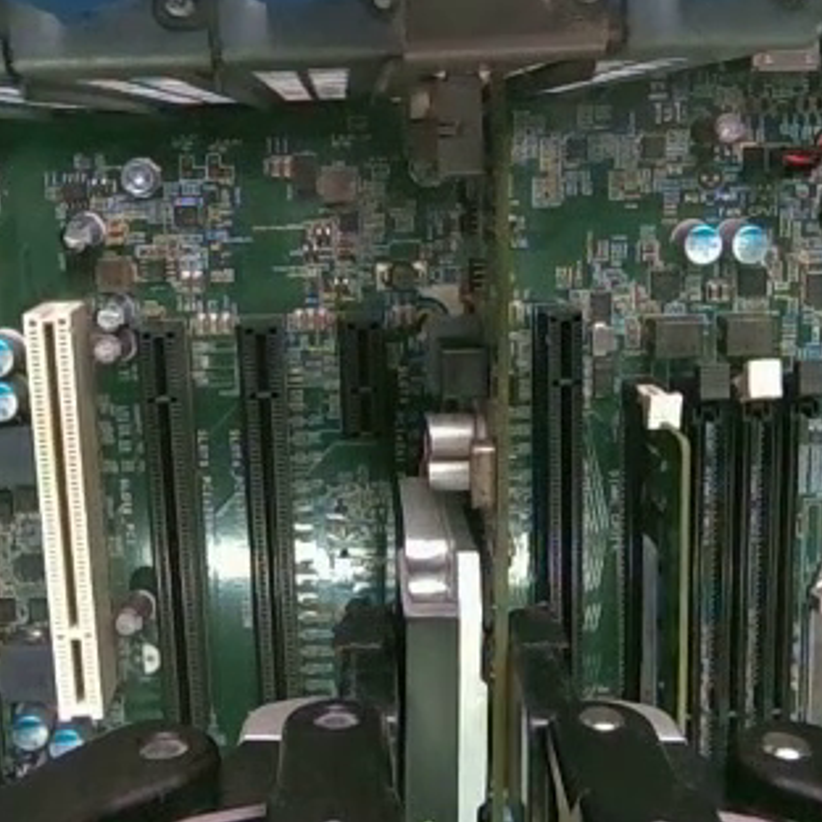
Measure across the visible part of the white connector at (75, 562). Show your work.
Real span ≈ 8.6 cm
Edges: (54, 304), (88, 716)
Span in pixels = √((88 - 54)² + (716 - 304)²) = 413 px
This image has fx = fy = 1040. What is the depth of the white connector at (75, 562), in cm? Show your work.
Depth = focal length × real span / span in pixels = 1040 × 8.6 / 413 = 21.7 cm
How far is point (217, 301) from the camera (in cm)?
21.6
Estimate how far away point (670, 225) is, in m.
0.22
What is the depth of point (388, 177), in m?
0.21
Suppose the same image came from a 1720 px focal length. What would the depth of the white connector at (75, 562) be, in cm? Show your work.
Depth = focal length × real span / span in pixels = 1720 × 8.6 / 413 = 35.8 cm
